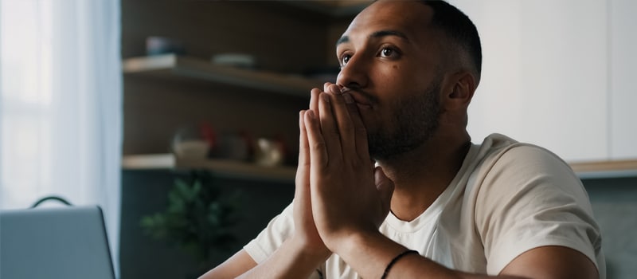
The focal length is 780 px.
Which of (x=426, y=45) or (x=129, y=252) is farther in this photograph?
(x=129, y=252)

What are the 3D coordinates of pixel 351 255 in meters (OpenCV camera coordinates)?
(0.05, 0.17, 1.12)

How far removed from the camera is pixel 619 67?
2.44m

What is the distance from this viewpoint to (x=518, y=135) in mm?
2654

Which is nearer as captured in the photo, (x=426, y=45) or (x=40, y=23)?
(x=426, y=45)

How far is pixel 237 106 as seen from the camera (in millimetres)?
3707

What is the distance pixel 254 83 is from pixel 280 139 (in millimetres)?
391

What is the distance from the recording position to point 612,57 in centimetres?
246

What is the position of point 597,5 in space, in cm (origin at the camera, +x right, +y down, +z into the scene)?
(89, -43, 250)

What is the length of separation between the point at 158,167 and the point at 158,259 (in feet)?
1.64

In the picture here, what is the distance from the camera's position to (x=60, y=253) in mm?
1286

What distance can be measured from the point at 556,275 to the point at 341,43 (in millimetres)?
608

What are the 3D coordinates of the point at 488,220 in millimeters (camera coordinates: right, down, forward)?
(260, 124, 1194)

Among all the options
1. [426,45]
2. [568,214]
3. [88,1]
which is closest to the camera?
[568,214]

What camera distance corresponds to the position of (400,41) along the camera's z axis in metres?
1.37

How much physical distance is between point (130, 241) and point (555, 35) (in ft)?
5.99

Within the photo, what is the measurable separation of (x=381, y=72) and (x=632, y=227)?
5.87ft

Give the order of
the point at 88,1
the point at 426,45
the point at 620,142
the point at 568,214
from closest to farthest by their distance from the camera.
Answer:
the point at 568,214 < the point at 426,45 < the point at 620,142 < the point at 88,1

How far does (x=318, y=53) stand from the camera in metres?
4.23

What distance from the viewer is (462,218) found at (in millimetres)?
1277

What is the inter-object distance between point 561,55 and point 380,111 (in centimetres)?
141

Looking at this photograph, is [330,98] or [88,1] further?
[88,1]

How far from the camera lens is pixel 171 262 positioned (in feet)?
11.0
